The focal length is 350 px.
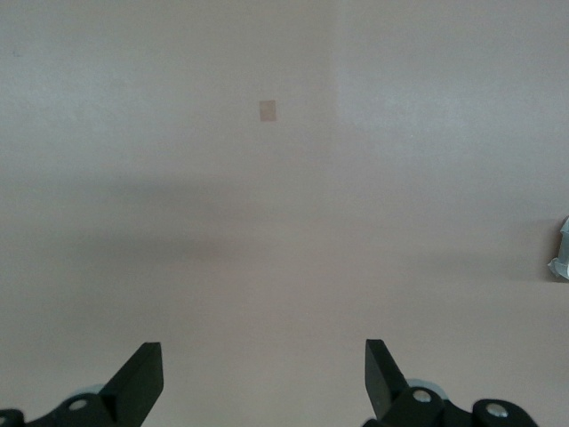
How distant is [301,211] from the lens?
543 mm

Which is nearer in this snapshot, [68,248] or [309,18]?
[309,18]

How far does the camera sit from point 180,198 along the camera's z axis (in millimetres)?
541

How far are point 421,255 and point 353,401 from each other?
0.959 feet

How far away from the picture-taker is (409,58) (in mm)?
495

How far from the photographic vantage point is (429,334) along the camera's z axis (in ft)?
1.923

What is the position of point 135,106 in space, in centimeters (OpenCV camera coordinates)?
(-22.7, -16.6, 51.2)

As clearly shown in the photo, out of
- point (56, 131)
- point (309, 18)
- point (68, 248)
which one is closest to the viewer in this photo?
point (309, 18)

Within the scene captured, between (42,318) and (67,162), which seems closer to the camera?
(67,162)

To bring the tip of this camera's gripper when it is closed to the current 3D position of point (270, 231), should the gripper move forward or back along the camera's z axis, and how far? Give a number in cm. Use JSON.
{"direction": "forward", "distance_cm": 38.6}

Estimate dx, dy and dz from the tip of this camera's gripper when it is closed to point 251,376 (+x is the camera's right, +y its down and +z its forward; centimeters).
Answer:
(-5.3, 21.9, 44.1)

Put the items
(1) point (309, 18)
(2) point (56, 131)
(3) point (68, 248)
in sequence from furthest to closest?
(3) point (68, 248) → (2) point (56, 131) → (1) point (309, 18)

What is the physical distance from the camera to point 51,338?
23.36 inches

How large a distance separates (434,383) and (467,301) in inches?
6.43

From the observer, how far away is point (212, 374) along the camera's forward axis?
23.83 inches

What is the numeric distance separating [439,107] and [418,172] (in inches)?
3.91

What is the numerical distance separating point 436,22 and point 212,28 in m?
0.317

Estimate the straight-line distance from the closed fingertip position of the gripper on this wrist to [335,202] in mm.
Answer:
394

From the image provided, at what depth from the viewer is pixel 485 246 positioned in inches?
21.76

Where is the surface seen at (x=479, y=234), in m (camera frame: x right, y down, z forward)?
(0.308, 0.027, 0.549)

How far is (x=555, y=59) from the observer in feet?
1.618

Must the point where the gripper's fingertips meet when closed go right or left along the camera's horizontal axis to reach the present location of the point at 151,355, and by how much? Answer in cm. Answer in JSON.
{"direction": "left", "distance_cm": 4.6}

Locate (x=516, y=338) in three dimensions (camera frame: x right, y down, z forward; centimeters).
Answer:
(39.4, 20.8, 58.6)

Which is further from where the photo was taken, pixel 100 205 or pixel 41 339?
pixel 41 339

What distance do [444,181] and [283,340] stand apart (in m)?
0.371

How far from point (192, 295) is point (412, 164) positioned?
413 millimetres

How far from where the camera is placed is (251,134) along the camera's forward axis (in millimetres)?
519
